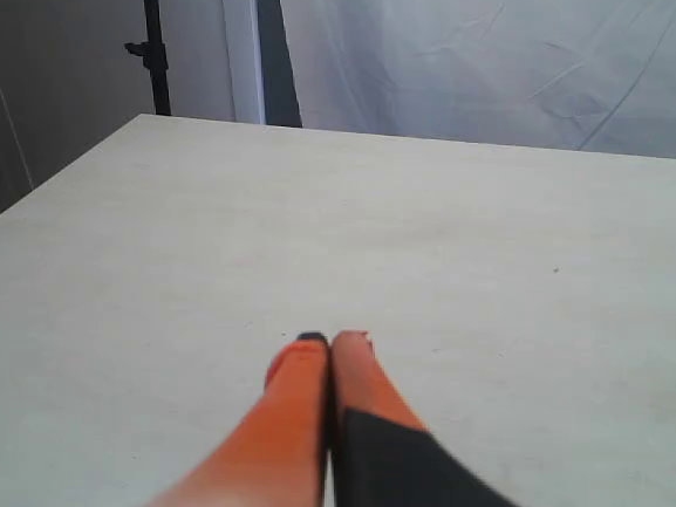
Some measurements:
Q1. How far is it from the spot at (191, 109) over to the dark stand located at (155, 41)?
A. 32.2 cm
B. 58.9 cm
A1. A.

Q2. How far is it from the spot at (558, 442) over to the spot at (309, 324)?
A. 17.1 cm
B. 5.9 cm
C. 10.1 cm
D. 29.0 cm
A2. A.

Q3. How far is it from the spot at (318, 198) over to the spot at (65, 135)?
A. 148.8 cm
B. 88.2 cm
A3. B.

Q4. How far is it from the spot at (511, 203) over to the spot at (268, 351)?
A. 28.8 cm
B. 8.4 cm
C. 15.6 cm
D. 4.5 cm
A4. A.

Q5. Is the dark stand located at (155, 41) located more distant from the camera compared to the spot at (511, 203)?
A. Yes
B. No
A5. A.

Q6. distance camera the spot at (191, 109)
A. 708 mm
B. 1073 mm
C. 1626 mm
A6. B.

